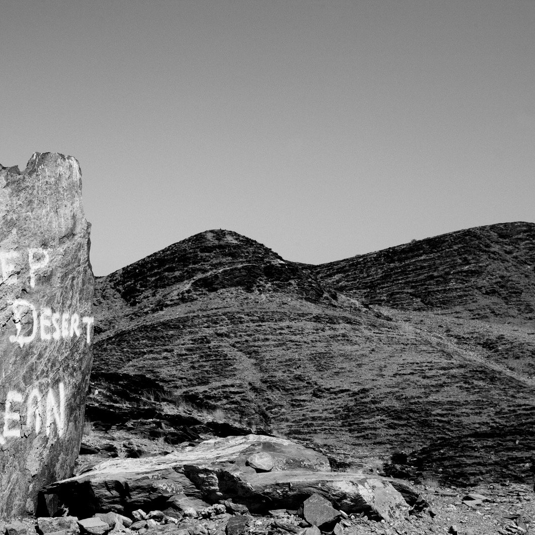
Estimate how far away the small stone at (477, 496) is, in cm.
1016.4
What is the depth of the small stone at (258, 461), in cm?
752.0
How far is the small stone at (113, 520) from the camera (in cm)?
692.2
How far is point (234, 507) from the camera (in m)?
6.871
